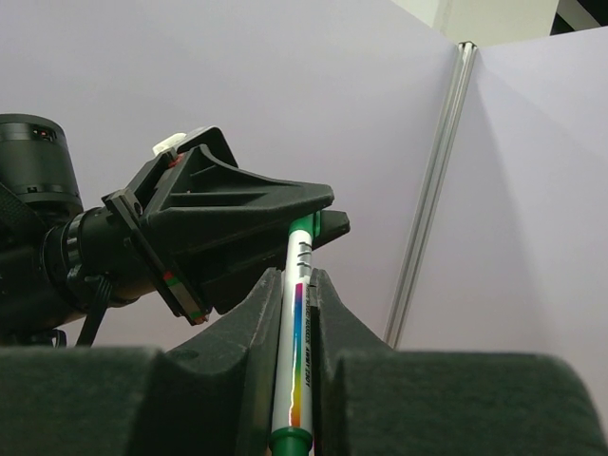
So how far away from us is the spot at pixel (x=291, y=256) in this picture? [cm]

15.3 cm

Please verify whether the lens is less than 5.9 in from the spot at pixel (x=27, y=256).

Nope

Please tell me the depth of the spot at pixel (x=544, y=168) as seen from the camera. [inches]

27.8 in

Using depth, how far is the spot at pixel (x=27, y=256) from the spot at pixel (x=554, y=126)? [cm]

77.9 cm

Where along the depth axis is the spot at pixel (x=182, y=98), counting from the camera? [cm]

62.1 cm

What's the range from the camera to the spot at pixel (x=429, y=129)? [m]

0.879 m

